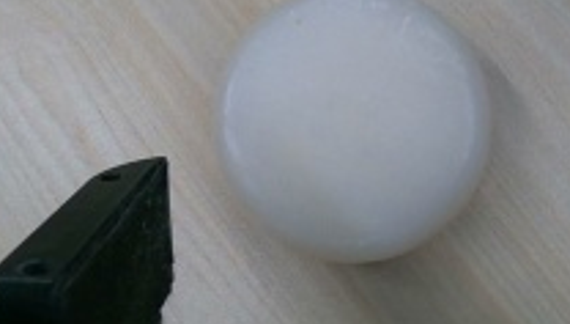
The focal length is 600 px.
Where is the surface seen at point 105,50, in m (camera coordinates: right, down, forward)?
(-0.052, -0.033, 0.177)

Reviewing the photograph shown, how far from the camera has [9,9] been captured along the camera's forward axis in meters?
0.181

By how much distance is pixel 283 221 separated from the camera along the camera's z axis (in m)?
0.132

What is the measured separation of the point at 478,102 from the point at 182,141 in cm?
8.4

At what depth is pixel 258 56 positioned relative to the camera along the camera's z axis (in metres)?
0.135

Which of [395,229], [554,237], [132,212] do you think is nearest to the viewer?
[132,212]

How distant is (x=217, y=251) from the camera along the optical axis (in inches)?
6.63

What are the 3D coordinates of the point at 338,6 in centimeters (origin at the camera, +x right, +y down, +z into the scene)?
(1.2, -3.5, 13.4)

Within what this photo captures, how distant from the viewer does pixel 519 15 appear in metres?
0.162

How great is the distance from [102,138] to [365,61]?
0.084 meters

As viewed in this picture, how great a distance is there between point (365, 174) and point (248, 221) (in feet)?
0.161

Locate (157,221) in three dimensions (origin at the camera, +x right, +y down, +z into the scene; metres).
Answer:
(-0.019, 0.009, 0.092)

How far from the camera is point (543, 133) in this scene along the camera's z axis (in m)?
0.159

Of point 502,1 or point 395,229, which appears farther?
point 502,1

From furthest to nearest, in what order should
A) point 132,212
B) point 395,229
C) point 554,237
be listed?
point 554,237, point 395,229, point 132,212

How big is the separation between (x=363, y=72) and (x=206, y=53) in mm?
58

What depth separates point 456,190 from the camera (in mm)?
130

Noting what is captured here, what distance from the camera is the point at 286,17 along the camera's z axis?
0.136 meters

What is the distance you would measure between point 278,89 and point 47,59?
0.083 m

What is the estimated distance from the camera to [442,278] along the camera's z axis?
0.526 feet

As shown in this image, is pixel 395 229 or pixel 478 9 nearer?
pixel 395 229

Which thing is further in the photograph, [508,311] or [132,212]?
[508,311]
